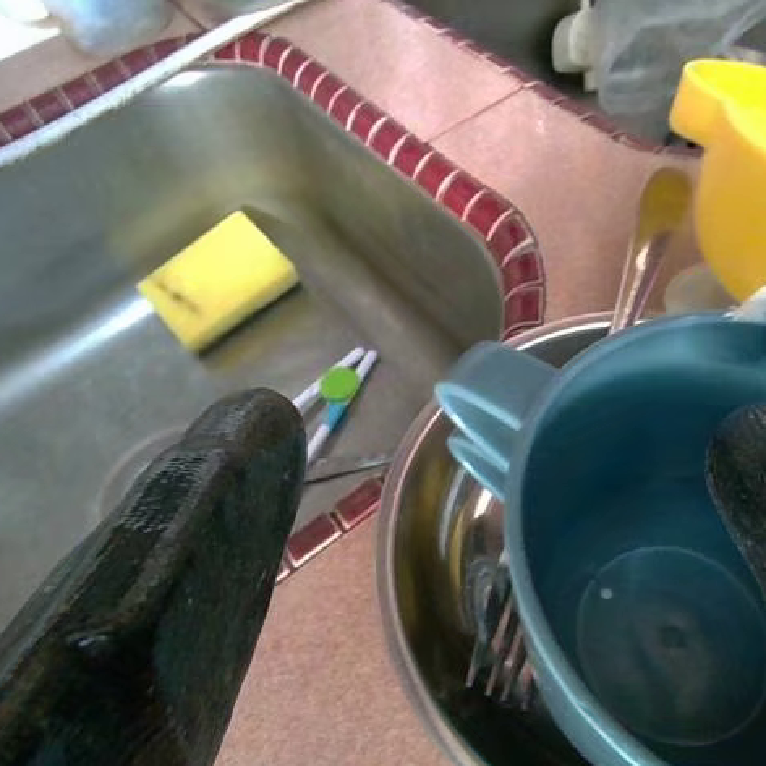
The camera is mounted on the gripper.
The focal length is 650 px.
Assuming identical actual sizes, which would cover fewer pixels: the yellow sponge at pixel 229,272 or the handle at pixel 488,394? -> The yellow sponge
After rotating the image 180 degrees, would the handle at pixel 488,394 be shown lower than the yellow sponge at pixel 229,272? -> No
If the camera wanted to lean toward the yellow sponge at pixel 229,272, which way would it lean, right or left? -> Left
To swap the places of the handle at pixel 488,394 and the yellow sponge at pixel 229,272, which way in the image must the handle at pixel 488,394 move, right or left? -> Left
